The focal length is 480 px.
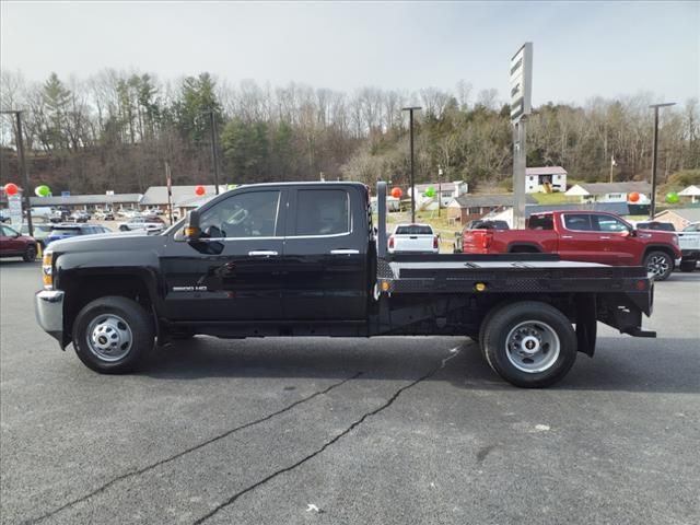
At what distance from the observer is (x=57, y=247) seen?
5.13 m

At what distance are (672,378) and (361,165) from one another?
72085 millimetres

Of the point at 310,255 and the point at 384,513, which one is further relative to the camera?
the point at 310,255

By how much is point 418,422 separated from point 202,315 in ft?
8.28

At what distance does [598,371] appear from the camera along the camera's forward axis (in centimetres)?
516

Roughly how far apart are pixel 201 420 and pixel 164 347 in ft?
8.61

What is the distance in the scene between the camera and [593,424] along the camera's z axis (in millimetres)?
3807

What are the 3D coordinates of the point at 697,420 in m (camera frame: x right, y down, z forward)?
(2.82, 1.28, 3.87)

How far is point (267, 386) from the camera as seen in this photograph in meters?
4.78

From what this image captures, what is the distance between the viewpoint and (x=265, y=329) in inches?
199

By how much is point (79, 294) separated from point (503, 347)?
4.54m

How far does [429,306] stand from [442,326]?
0.90 ft

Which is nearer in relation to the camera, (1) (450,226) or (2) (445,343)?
(2) (445,343)

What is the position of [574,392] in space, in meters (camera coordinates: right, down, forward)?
(2.14, 1.24, 4.54)

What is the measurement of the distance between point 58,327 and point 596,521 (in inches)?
203

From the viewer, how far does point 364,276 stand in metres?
4.90

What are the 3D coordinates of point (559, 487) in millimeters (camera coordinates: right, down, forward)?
(1279, 1373, 2910)

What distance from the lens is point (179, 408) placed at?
13.9ft

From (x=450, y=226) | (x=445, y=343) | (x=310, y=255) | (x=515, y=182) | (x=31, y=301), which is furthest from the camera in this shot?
(x=450, y=226)

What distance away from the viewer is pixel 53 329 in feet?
16.8

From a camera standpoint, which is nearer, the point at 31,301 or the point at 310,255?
the point at 310,255

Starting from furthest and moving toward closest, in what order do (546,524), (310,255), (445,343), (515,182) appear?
(515,182)
(445,343)
(310,255)
(546,524)

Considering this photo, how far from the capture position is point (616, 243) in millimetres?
12289
